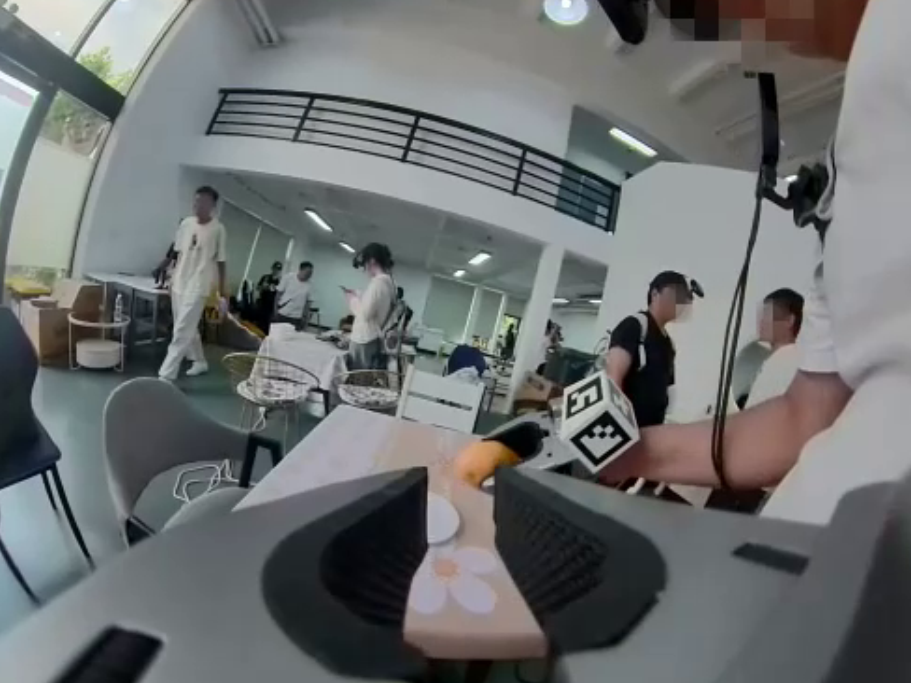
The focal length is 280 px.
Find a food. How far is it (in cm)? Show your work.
Location: (475, 465)
Edge pixels: (457, 475), (506, 446)
Apparent size = √((506 − 457)² + (475 − 446)²) = 57 px
Physical size ≈ 7.1 cm
Distance from the camera = focal length × physical size / apparent size = 280 × 7.1 / 57 = 34.9 cm
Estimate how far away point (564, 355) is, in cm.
306.5
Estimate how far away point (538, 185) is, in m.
3.659
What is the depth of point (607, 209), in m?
3.932
